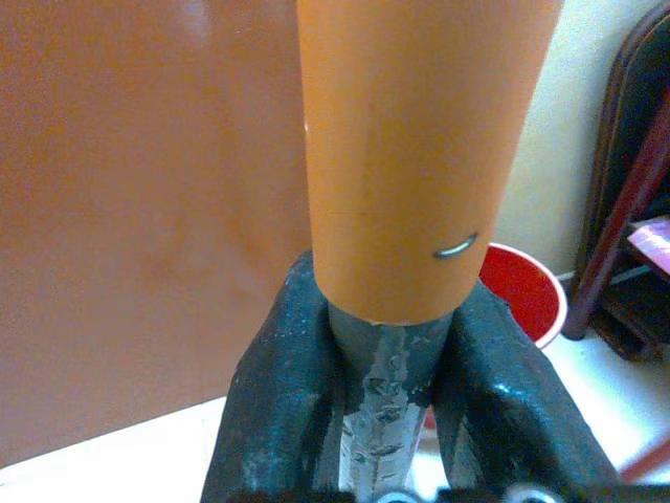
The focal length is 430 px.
Operator: How much distance separates the camera from the spot at column 163, row 55 (inches)? Answer in JSON.
Robot: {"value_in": 18.2}
Operator: Which one is more distant from the lens: the spot at column 445, row 429 or the spot at column 576, row 105? Answer in JSON.
Robot: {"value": "spot at column 576, row 105"}
Operator: Checking: how far is the spot at column 409, row 321 from my camera right now (inches)? Answer in JSON.
Robot: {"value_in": 2.4}
Operator: Depth estimate for the spot at column 520, row 332, please. Give it in inches. Answer in JSON.
Robot: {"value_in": 2.7}
Operator: At what distance from the camera does the spot at column 93, row 479 appear (inches)? Answer in JSON.
Robot: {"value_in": 31.5}
Operator: I'm wondering how far the spot at column 520, row 332 is from the spot at column 409, row 321. Give it in inches. Answer in JSON.
Robot: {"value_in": 0.8}
Operator: Check whether the distance from the camera to the spot at column 395, row 386 exceeds 2 inches. Answer in JSON.
Robot: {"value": true}
